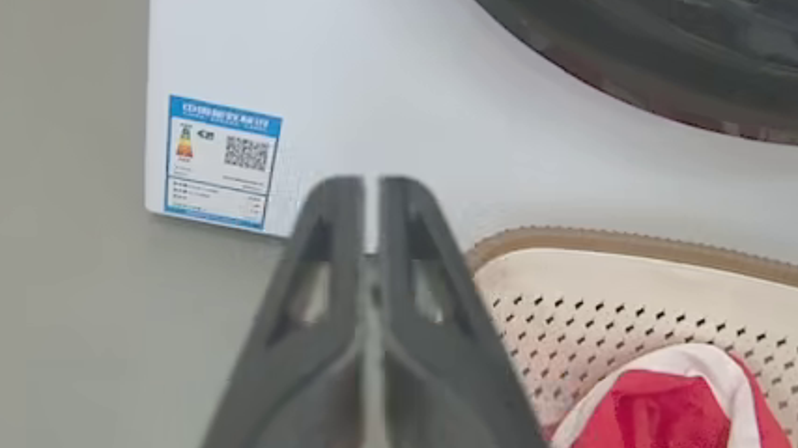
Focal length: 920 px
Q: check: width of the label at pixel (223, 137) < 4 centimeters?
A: No
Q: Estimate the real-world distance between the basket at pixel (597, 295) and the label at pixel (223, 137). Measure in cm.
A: 25.3 centimeters
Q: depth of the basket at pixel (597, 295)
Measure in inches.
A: 20.9 inches
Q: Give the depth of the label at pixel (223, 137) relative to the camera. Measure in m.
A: 0.595 meters
